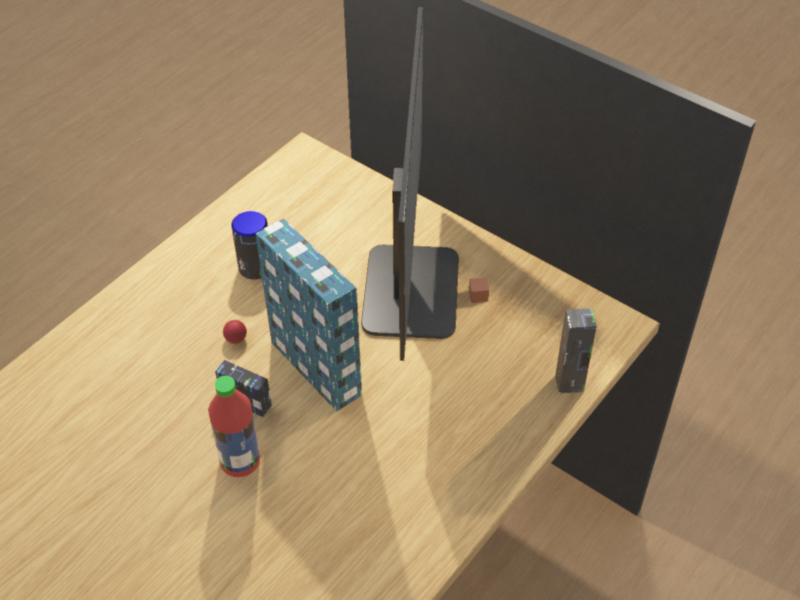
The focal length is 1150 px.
[request] How far is the box at pixel (311,313) from where the picture was taken?
A) 5.9 feet B) 1.5 feet C) 11.6 feet D) 3.0 feet
[reply] A
[request] How far is the block at pixel (478,290) from where the picture was taken?
A) 3.7 feet B) 6.8 feet
[reply] B
[request] At what distance from the camera does the bottle at pixel (233,429) appear?
A) 5.7 feet B) 4.0 feet C) 8.3 feet
[reply] A
[request] What distance is the spot at pixel (778,426) from the camera at?
A) 21.3 feet B) 9.8 feet
[reply] B
[request] Camera distance of the spot at pixel (319,347)?
A) 10.8 feet B) 6.1 feet
[reply] B
[request] Does the spot at pixel (332,369) lie farther from the camera than the spot at pixel (201,248)?
A) Yes B) No
[reply] B
